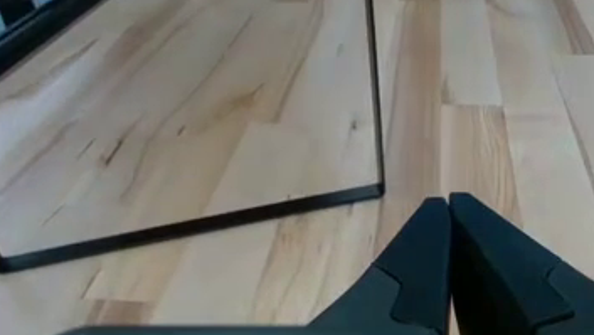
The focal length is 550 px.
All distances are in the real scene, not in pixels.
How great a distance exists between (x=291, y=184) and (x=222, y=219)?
0.045m

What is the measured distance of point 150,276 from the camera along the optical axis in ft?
0.956

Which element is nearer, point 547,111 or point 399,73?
point 547,111

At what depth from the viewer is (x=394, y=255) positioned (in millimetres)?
77

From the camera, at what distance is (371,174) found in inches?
12.97

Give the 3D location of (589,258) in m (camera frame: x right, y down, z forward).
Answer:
(0.146, 0.046, 0.256)

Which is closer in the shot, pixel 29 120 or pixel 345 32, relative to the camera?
pixel 29 120

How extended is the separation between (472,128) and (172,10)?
339mm

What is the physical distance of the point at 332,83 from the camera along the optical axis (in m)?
0.416

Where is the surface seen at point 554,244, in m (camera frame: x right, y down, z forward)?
(0.132, 0.041, 0.266)

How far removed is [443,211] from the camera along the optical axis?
0.095 metres

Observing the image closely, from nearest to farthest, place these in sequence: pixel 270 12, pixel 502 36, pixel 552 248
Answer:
1. pixel 552 248
2. pixel 502 36
3. pixel 270 12

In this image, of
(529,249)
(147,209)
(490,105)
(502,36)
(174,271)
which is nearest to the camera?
(529,249)

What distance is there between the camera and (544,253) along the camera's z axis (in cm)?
7.4

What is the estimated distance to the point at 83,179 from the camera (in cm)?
36.0

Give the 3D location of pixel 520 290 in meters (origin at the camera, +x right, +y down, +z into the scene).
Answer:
(0.027, 0.015, 0.064)

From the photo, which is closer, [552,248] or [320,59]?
[552,248]

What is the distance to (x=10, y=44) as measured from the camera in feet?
1.641

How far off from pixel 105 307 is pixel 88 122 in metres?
0.171

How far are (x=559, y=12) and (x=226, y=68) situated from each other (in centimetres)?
30.8

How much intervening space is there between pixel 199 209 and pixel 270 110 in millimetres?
103

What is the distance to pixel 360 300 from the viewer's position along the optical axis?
6.5 cm

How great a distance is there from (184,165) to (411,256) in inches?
11.61
